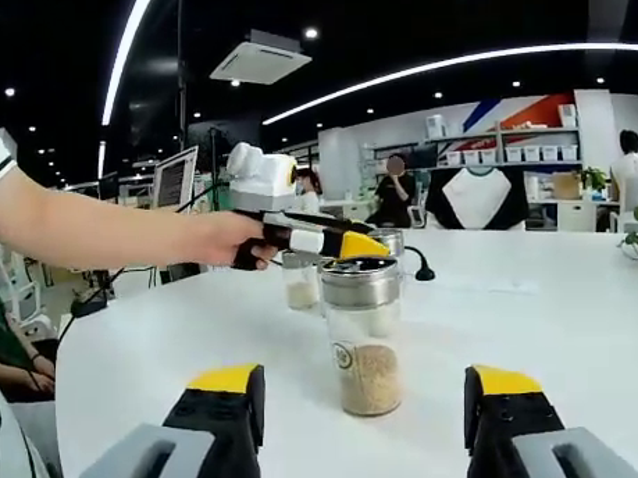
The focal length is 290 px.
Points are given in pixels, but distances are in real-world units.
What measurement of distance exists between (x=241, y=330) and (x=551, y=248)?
0.745m

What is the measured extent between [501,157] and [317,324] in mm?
4961

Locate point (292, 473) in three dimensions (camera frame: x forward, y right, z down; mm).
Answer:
(149, -25, 155)

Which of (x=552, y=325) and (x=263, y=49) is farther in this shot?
(x=263, y=49)

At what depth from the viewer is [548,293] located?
343mm

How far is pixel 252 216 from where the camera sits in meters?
0.314

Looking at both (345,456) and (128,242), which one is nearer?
(345,456)

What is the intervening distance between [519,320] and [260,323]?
1.165 feet

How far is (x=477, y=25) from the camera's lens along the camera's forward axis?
242.0 centimetres

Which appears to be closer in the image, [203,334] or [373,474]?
[373,474]

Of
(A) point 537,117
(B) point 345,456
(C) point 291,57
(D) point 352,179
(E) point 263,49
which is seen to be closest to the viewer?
(B) point 345,456

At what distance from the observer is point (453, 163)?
4.806 metres

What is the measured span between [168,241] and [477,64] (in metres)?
5.029

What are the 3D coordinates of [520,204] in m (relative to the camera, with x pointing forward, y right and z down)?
(0.983, 0.814, -0.141)

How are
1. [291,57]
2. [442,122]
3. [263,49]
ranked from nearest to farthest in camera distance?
[263,49], [291,57], [442,122]

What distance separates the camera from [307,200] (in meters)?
2.605

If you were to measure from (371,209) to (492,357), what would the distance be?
349.5cm

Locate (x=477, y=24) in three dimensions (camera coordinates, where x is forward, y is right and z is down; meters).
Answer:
(2.382, 1.751, -2.578)

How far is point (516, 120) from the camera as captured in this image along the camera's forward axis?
400.6 cm

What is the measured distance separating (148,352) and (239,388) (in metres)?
0.331

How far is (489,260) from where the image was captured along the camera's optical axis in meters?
0.574

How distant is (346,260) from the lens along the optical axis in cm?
21.1

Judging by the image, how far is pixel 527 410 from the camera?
0.198ft
